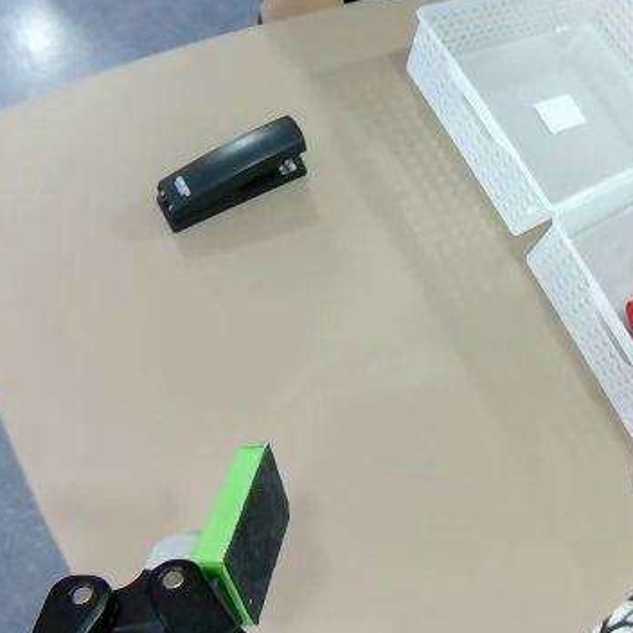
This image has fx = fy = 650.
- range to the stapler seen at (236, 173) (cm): 46.2
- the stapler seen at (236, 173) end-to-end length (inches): 4.7
